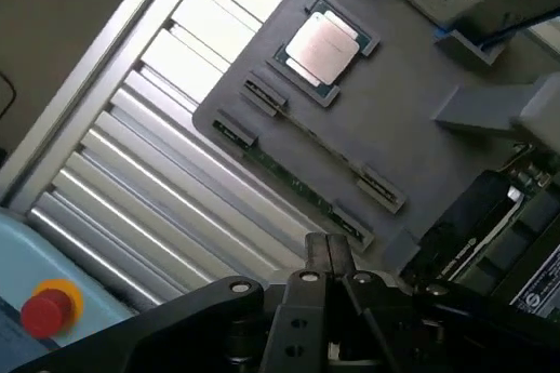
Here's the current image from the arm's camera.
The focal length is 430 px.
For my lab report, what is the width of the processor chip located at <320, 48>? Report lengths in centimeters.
about 4.2 cm

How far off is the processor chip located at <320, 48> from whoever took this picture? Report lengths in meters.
about 0.303 m

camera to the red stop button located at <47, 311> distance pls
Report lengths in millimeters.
about 277 mm

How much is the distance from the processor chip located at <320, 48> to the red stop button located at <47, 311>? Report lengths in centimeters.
about 25.6 cm

